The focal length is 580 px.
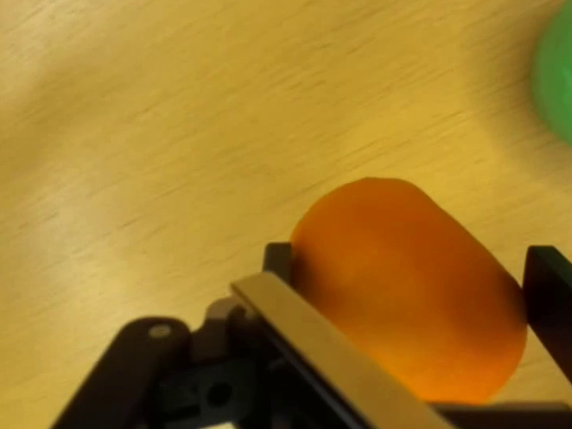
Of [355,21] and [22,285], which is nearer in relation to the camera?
[355,21]

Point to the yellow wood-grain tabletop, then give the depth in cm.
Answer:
(135, 118), 30.9 cm

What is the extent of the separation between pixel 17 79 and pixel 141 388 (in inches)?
10.73

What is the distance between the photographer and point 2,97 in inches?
12.64

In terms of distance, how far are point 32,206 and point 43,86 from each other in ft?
0.23

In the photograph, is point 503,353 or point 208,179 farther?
point 208,179

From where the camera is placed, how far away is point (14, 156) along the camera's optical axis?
0.33 m

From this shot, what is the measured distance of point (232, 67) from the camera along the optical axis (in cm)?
29.1

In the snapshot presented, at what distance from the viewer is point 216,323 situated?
12.4cm

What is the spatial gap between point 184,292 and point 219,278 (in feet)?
0.07

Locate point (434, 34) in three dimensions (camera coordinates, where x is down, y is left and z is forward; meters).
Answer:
(-0.084, -0.069, 0.267)

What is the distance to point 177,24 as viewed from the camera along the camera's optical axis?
0.29 meters

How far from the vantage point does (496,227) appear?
28.6 centimetres

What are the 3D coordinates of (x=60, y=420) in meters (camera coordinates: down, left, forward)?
(0.030, 0.033, 0.087)

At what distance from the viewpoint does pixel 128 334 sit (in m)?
0.11

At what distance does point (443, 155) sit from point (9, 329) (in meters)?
0.28

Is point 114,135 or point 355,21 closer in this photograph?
point 355,21

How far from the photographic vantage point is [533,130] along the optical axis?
0.27 meters
